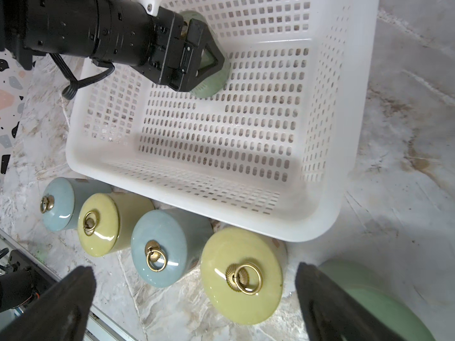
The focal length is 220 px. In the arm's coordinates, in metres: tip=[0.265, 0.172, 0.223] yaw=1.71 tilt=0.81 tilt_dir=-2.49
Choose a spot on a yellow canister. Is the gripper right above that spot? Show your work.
Yellow canister: at (242, 257)
Going straight down, the gripper lands at: (256, 240)
Offset right in the picture: about -0.013 m
Offset up in the picture: about -0.015 m
Picture right, in the arm's axes = (cos(yaw), sin(yaw)) = (cos(1.71), sin(1.71)) = (-0.139, 0.990)
Picture up, in the arm's axes = (-sin(yaw), cos(yaw)) = (-0.990, -0.139)
Move = offset right * picture right + offset up * picture up = -0.013 * (-0.139, 0.990) + (-0.015) * (-0.990, -0.139) = (0.017, -0.011) m
New position = tip + move = (0.265, 0.172) + (0.017, -0.011) = (0.282, 0.161) m
Length of the move = sqrt(0.017^2 + (-0.011)^2) = 0.02025 m
Lined up (within 0.02 m)? 0.02025 >= 0.02, so no
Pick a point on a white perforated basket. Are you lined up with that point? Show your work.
White perforated basket: at (246, 156)
Going straight down, the gripper lands at: (256, 240)
Offset right in the picture: about -0.026 m
Offset up in the picture: about 0.091 m
Picture right, in the arm's axes = (cos(yaw), sin(yaw)) = (cos(1.71), sin(1.71)) = (-0.139, 0.990)
Picture up, in the arm's axes = (-sin(yaw), cos(yaw)) = (-0.990, -0.139)
Move = offset right * picture right + offset up * picture up = -0.026 * (-0.139, 0.990) + 0.091 * (-0.990, -0.139) = (-0.086, -0.038) m
New position = tip + move = (0.265, 0.172) + (-0.086, -0.038) = (0.179, 0.134) m
Length of the move = sqrt((-0.086)^2 + (-0.038)^2) = 0.094 m
Lined up (within 0.02 m)? 0.094 >= 0.02, so no
